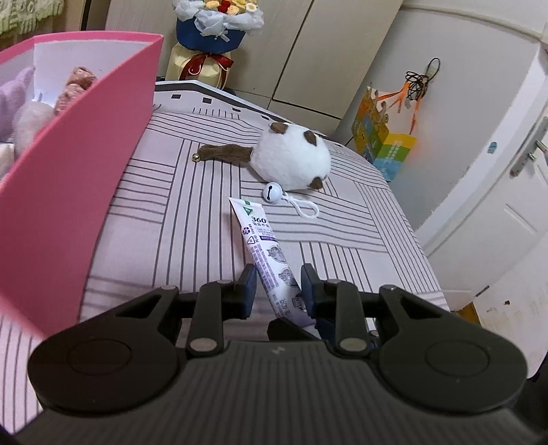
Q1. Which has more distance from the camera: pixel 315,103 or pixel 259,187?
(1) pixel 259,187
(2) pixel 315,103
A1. 2

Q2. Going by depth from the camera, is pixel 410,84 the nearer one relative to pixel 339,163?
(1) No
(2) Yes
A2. 1

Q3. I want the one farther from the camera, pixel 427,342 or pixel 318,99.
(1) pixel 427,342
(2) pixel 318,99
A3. 2

